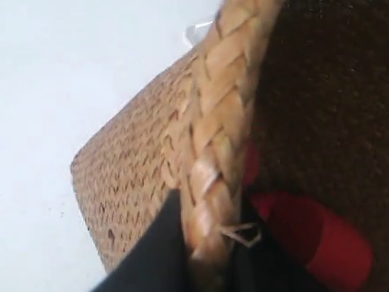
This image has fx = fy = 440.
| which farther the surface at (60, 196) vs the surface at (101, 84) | surface at (101, 84) |
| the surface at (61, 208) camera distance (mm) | 464 |
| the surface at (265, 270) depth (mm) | 80 |
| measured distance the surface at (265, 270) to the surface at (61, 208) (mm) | 413 |
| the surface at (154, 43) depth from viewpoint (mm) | 602 |
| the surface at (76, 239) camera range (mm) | 447 |
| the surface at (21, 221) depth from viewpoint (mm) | 453 |
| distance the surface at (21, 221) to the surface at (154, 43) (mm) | 284 |
